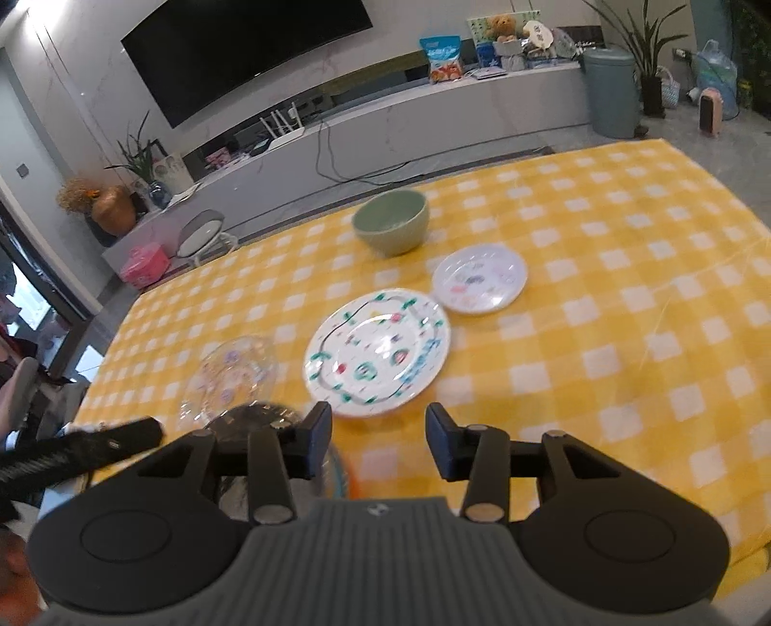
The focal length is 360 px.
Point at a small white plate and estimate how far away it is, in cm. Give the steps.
Pixel: (480, 279)
Opposite edges: (432, 288), (526, 270)
Apparent size = √((526 - 432)² + (288 - 270)²) = 96 px
Actual size ≈ 9.9 cm
Distance = focal length × actual size / apparent size = 360 × 9.9 / 96 = 37.1 cm
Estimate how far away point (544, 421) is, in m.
0.249
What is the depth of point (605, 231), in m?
0.348
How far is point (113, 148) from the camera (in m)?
1.675
